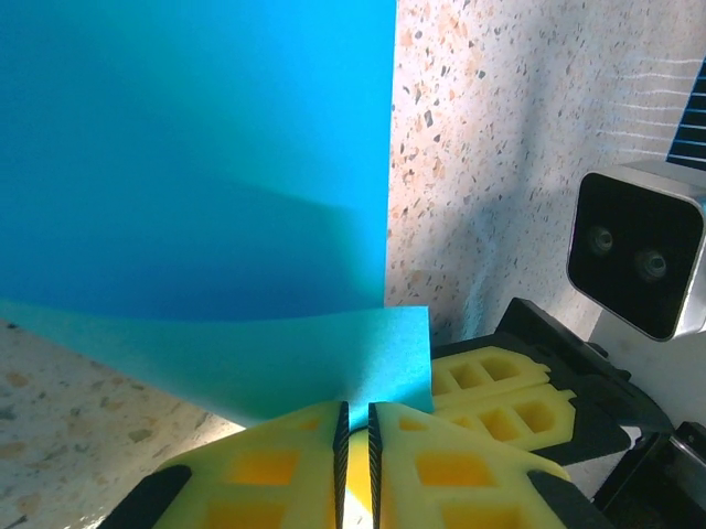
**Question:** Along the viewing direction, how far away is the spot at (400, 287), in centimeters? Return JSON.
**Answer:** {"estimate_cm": 13.1}

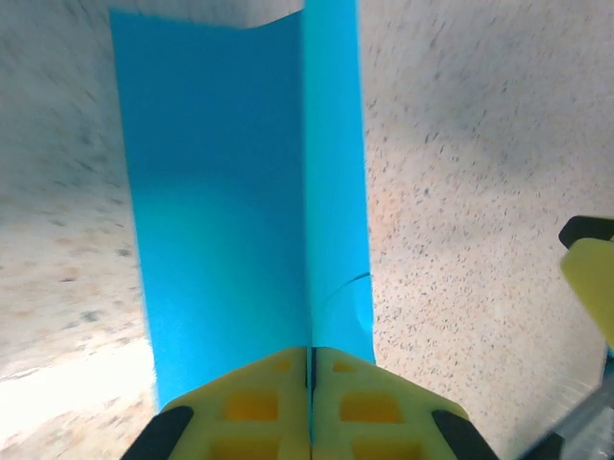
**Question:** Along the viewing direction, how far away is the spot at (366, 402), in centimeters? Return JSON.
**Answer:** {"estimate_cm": 7.0}

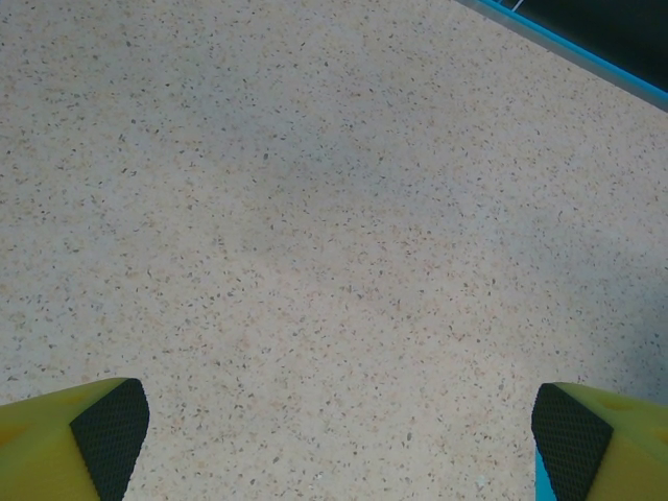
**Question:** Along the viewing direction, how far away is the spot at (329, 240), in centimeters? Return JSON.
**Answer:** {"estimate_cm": 31.1}

